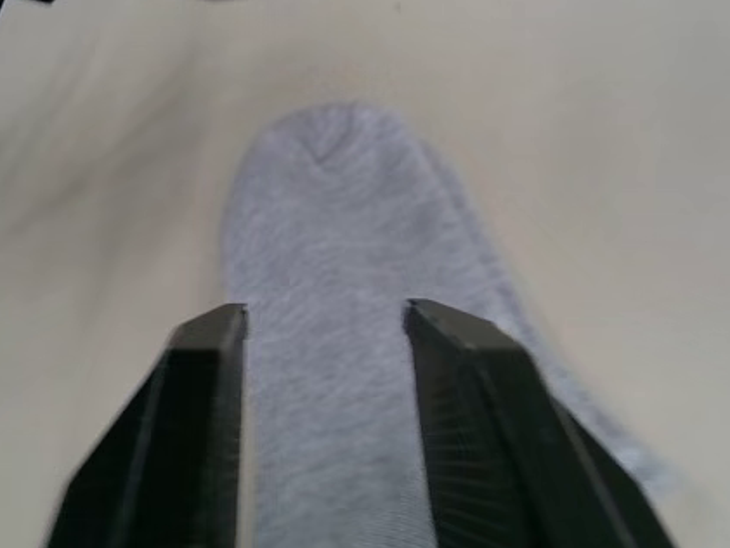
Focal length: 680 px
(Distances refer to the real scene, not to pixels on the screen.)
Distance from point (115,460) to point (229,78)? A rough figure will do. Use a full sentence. Point (229,78) and point (115,460) are 24cm apart.
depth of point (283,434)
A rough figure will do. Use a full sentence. Looking through the camera, point (283,434) is about 17cm away.
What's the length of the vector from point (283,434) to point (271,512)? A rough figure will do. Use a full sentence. Between point (283,434) and point (271,512), the distance is 2cm.
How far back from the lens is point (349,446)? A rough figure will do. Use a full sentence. The depth of point (349,446) is 17cm.
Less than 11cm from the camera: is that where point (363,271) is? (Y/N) N
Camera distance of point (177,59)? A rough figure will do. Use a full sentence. Point (177,59) appears at a camera distance of 30cm.
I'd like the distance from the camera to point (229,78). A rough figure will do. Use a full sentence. Point (229,78) appears at a camera distance of 28cm.
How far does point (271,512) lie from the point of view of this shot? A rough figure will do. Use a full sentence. Point (271,512) lies at roughly 16cm from the camera.
